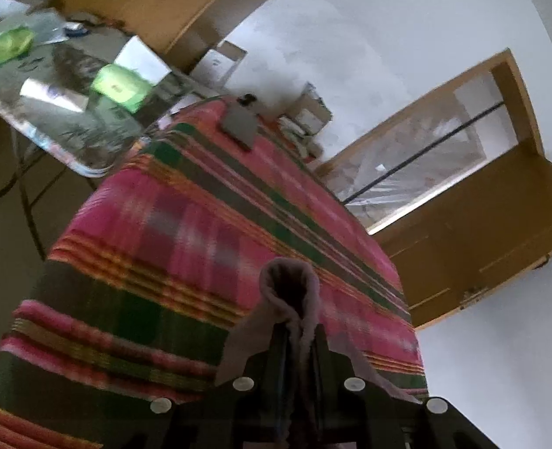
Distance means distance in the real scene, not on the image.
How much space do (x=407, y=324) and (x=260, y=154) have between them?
22.35 inches

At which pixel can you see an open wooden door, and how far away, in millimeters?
[499,238], 1139 millimeters

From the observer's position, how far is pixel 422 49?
1.079 metres

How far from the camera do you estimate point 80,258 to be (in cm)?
16.0

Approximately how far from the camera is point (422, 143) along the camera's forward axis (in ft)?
5.504

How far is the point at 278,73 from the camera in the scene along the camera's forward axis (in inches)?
51.04

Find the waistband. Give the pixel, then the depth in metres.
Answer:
(289, 286), 0.138 metres

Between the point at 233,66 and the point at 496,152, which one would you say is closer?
the point at 233,66

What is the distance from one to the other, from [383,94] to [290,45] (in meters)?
0.572

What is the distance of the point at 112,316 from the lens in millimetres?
157

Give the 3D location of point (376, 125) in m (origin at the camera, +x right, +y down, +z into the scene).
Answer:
(0.566, -0.587, 1.408)

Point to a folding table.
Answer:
(57, 98)

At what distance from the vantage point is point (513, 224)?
111.0 cm

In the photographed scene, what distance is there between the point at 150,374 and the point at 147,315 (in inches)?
1.80

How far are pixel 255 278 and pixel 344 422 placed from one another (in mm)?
243

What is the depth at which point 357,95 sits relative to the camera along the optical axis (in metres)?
1.319

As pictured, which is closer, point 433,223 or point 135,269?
point 135,269

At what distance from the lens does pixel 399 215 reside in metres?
2.065

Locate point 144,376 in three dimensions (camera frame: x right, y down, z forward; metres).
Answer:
(-0.095, 0.101, 0.149)

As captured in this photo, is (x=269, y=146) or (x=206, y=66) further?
(x=206, y=66)
